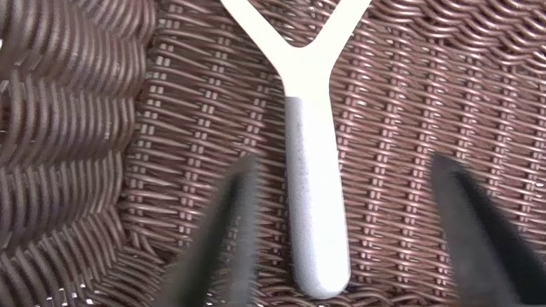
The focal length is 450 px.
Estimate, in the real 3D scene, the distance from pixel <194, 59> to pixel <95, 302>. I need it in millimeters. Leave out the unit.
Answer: 102
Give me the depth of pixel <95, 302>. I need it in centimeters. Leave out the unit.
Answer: 14.9
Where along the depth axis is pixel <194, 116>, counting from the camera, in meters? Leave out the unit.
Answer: 0.195
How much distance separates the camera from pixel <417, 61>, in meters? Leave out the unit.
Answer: 0.219
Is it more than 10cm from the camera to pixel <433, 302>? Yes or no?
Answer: Yes
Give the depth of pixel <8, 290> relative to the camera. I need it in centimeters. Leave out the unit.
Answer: 12.2
